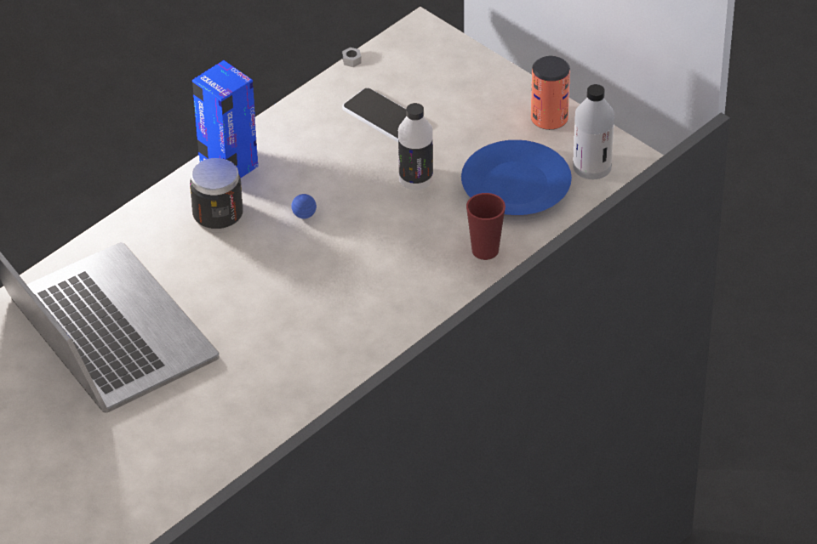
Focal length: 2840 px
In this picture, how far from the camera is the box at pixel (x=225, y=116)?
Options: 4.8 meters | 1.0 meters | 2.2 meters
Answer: 4.8 meters
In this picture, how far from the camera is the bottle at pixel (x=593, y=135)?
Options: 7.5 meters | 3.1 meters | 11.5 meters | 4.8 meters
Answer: 4.8 meters
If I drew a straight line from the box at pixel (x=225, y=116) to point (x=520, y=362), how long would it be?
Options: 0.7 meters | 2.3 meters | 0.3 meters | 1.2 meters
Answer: 0.7 meters
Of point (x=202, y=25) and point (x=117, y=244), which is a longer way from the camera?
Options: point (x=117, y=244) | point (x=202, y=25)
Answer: point (x=202, y=25)
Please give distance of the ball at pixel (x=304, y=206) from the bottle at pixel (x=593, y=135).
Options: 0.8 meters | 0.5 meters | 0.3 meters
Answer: 0.5 meters
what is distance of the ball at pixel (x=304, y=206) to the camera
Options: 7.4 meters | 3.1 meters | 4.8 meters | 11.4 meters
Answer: 4.8 meters
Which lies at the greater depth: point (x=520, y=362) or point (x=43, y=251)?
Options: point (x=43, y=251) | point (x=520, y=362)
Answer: point (x=43, y=251)
